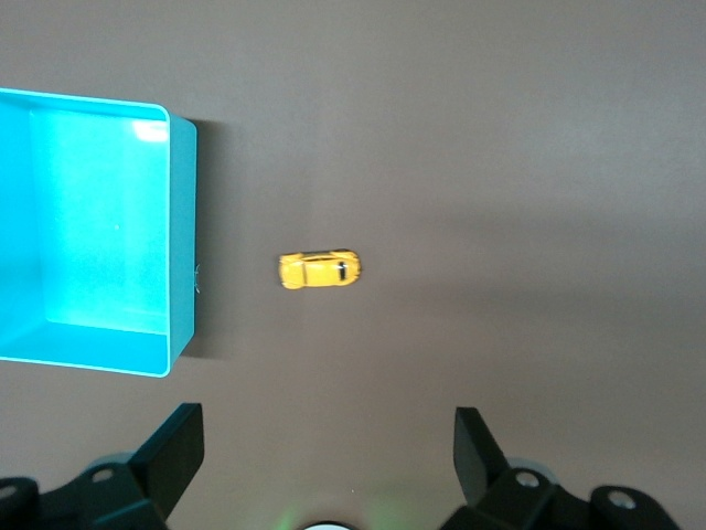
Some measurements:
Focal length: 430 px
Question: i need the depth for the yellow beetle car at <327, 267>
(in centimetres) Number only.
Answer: 57.2

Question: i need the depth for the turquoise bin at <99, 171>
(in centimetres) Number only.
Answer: 56.9

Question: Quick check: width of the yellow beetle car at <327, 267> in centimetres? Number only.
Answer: 4.6

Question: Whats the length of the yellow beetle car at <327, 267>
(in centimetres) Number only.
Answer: 10.8

